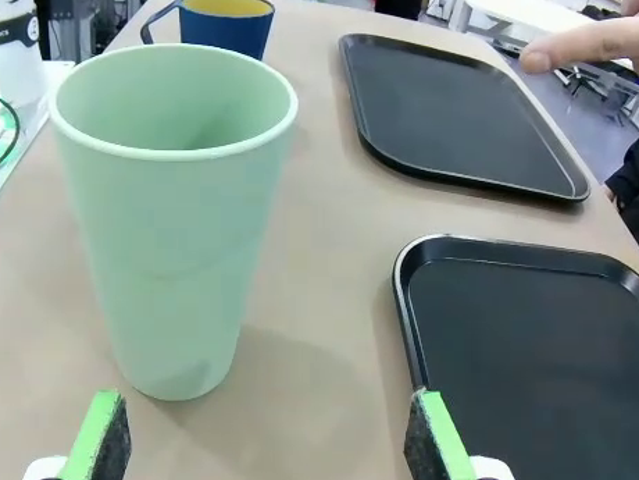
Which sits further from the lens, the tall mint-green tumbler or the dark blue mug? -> The dark blue mug is the more distant one.
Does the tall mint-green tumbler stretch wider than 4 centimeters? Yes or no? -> Yes.
